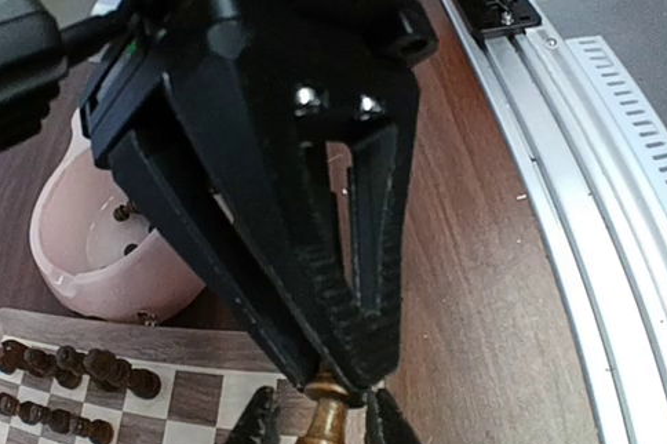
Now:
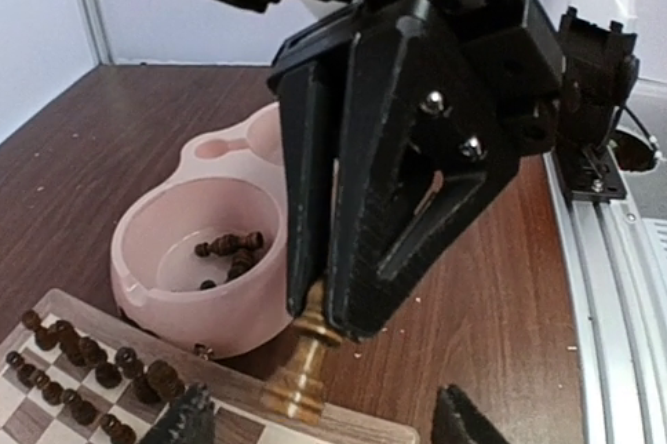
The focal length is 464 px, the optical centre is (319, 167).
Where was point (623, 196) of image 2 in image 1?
[538, 22]
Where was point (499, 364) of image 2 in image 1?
[447, 235]
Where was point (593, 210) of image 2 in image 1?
[509, 44]
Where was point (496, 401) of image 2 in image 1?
[454, 276]
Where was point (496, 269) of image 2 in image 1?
[419, 134]
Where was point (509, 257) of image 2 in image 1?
[429, 117]
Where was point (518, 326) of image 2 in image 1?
[457, 188]
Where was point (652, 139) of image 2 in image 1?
out of view
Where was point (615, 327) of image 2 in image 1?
[562, 162]
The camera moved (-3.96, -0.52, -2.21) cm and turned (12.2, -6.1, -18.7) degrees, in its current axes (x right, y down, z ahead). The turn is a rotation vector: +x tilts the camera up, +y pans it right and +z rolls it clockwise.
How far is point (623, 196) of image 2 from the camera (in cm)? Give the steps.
Same point in image 1: (538, 22)
Lens distortion: too large to triangulate
Depth by eye ≈ 38.5 cm
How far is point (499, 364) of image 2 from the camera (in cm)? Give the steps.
Same point in image 1: (447, 235)
Lens distortion: too large to triangulate
Depth by eye ≈ 27.5 cm
